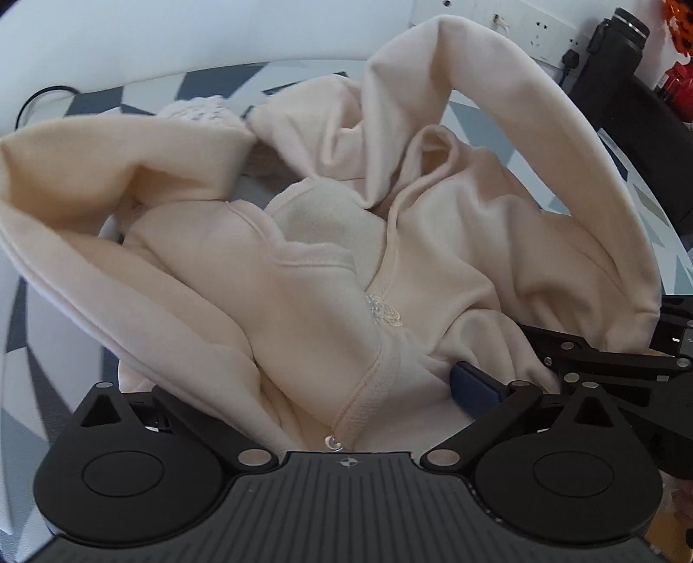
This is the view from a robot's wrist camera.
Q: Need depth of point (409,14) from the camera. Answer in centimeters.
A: around 31.1 centimeters
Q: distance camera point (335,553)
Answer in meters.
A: around 0.036 meters
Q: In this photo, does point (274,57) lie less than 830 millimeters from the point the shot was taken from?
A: yes
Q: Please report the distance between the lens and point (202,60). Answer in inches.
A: around 12.6 inches
